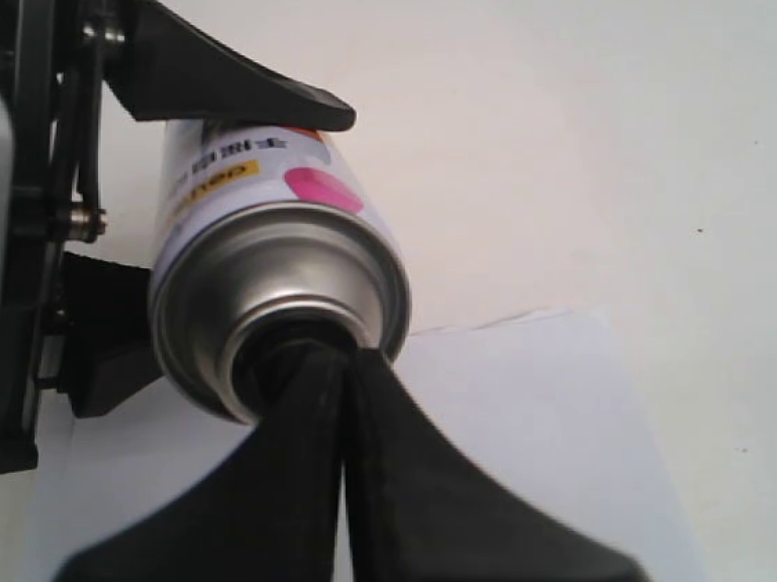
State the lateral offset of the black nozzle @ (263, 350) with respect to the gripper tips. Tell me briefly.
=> Maybe 15mm left.
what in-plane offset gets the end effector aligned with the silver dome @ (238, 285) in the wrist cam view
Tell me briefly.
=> Shift 20mm left and 18mm up.
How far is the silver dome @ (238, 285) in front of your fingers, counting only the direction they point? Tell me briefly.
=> Approx. 24mm.
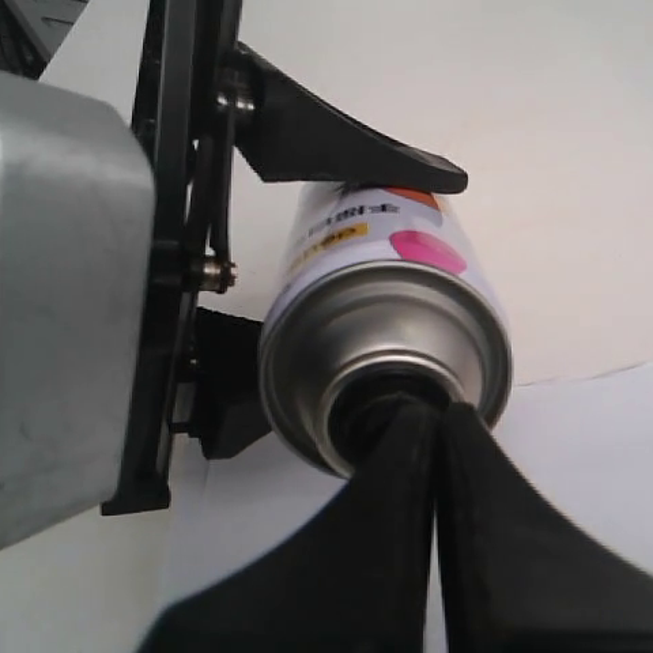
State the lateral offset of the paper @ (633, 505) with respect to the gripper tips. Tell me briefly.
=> Maybe 77mm right.
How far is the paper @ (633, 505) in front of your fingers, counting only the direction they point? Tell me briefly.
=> Approx. 107mm.
